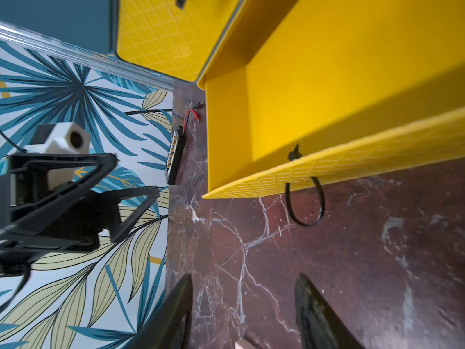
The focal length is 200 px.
[request] Should you shift left or right to be lined up with the black connector board at pixel (178, 137)?
[reply] Left
[request] Is the black connector board at pixel (178, 137) beyond where the jaws end up after a 600 mm advance along their pointing direction?
[reply] No
